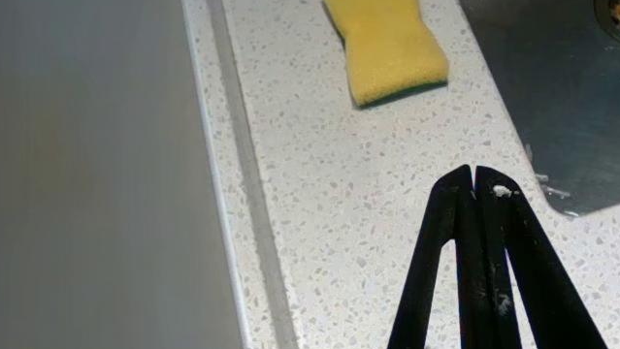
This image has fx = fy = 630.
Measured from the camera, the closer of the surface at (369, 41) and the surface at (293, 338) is the surface at (293, 338).
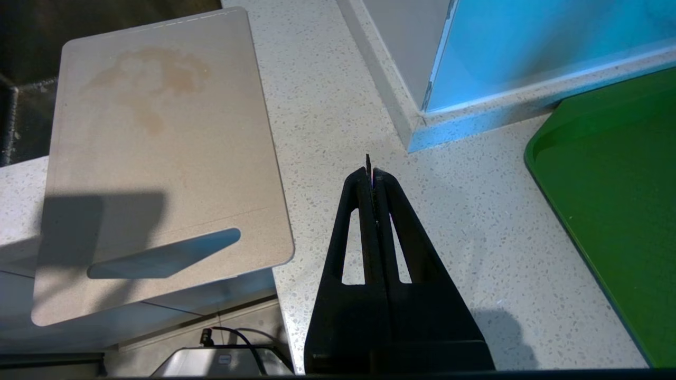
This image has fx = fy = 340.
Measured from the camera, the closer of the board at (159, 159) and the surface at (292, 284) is the surface at (292, 284).
